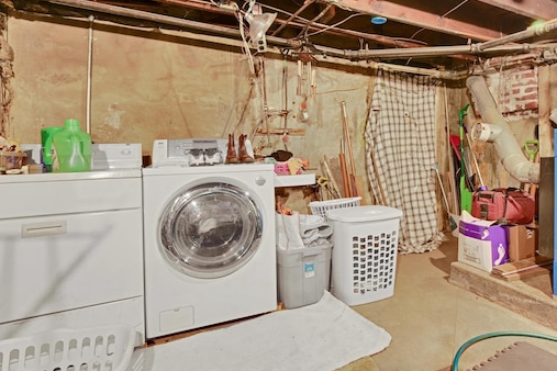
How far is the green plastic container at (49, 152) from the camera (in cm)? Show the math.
Opposite edges: (56, 126), (45, 171)
Real size ≈ 25.5 cm
Apparent size = √((56 - 45)² + (171 - 126)²) = 46 px
Focal length ≈ 320 px
Distance from the camera = focal length × real size / apparent size = 320 × 25.5 / 46 = 177.4 cm
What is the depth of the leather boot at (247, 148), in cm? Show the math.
Opposite edges: (244, 134), (246, 162)
Real size ≈ 20.5 cm
Apparent size = √((246 - 244)² + (162 - 134)²) = 28 px
Distance from the camera = focal length × real size / apparent size = 320 × 20.5 / 28 = 234.3 cm
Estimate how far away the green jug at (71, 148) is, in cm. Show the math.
Opposite edges: (72, 118), (71, 172)
Real size ≈ 29.0 cm
Apparent size = √((72 - 71)² + (172 - 118)²) = 54 px
Distance from the camera = focal length × real size / apparent size = 320 × 29.0 / 54 = 171.9 cm
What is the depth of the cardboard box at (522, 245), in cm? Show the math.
Opposite edges: (522, 225), (522, 260)
Real size ≈ 27.4 cm
Apparent size = 260 - 225 = 35 px
Distance from the camera = focal length × real size / apparent size = 320 × 27.4 / 35 = 250.5 cm
